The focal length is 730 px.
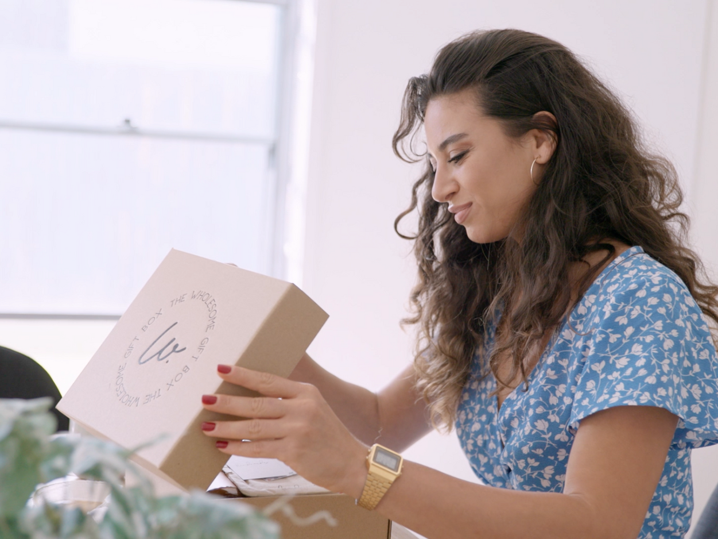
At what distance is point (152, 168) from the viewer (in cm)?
298

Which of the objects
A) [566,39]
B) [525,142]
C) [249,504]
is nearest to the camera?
[249,504]

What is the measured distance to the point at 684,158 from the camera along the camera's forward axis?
1.75m

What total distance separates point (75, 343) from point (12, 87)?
3.41 ft

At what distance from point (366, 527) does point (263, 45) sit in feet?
8.27

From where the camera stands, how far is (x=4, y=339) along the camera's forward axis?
2939 millimetres

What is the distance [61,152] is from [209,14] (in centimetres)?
80

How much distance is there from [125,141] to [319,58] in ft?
2.90

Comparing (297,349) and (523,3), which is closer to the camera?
(297,349)

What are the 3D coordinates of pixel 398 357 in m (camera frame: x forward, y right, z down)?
(2.55, 0.14, 0.31)

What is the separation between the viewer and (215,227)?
3.06 m

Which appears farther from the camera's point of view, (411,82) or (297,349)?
(411,82)

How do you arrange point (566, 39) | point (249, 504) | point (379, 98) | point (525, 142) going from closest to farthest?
1. point (249, 504)
2. point (525, 142)
3. point (566, 39)
4. point (379, 98)

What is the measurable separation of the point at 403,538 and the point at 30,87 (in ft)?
8.25

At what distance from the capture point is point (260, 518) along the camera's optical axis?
323mm

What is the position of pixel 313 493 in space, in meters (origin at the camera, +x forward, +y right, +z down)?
(0.81, -0.05, 0.25)

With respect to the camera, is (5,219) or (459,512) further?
(5,219)

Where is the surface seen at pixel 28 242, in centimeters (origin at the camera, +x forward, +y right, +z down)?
(290, -132, -11)

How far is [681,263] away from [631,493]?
378mm

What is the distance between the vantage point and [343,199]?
265 cm

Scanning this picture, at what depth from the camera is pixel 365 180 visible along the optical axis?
8.57ft

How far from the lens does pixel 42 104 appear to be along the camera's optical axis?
283cm

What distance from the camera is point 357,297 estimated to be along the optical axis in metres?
2.64
